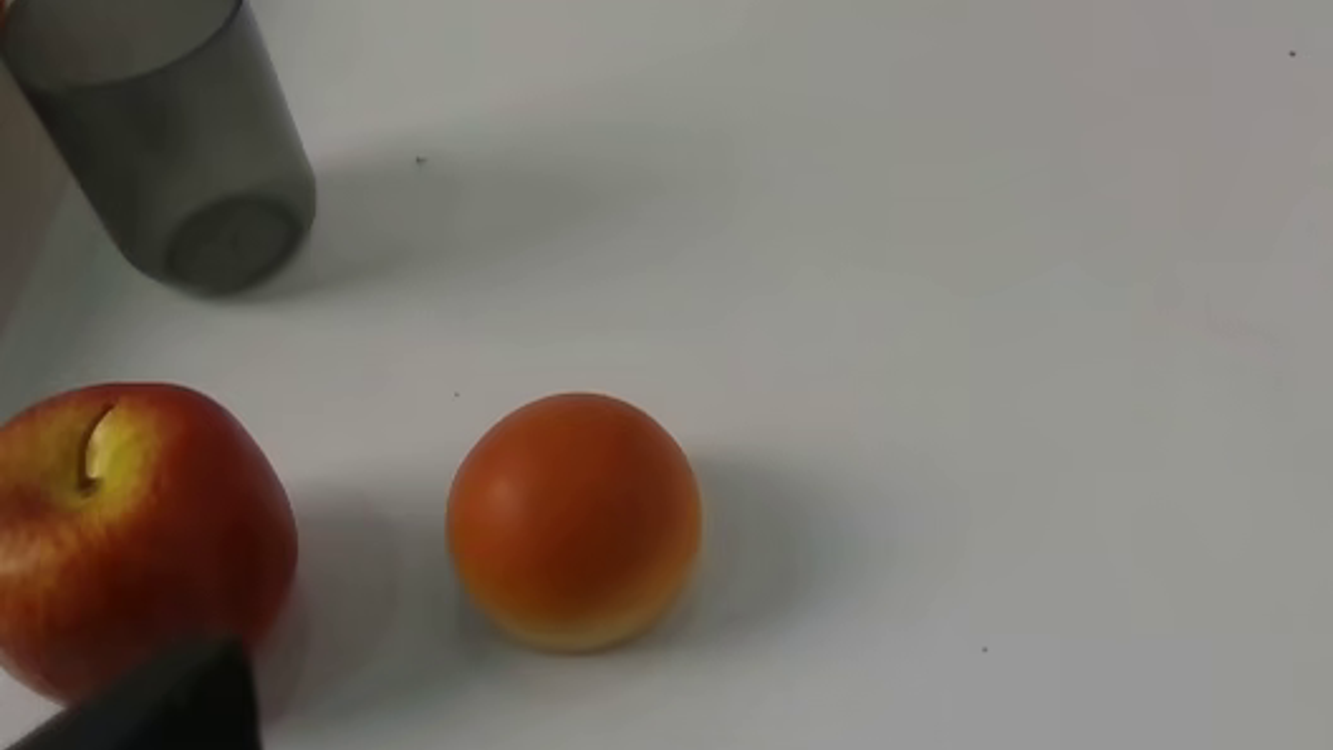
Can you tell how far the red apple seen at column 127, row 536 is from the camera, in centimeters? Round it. The camera is 36 centimeters from the red apple seen at column 127, row 536.
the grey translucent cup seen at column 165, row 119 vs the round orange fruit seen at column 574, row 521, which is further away Looks like the grey translucent cup.
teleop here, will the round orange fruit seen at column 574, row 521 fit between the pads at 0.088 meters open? Yes.
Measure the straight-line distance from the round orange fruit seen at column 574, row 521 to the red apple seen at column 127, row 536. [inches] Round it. Straight line: 4 inches.
